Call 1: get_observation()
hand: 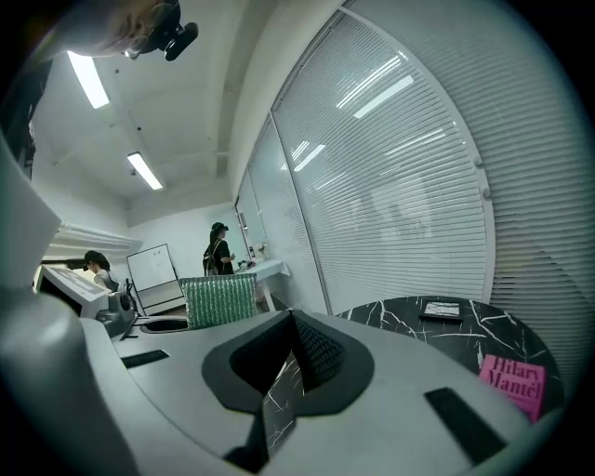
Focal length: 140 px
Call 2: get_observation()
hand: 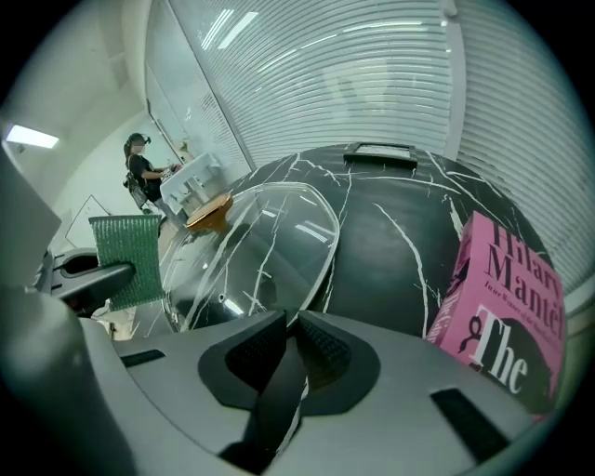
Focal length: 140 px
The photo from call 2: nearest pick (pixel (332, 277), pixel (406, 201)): Pixel (332, 277)
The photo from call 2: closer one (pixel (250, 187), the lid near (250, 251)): The lid near (250, 251)
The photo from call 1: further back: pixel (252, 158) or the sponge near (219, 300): Pixel (252, 158)
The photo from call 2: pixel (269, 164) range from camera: 41.5 cm
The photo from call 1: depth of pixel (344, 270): 92.7 cm
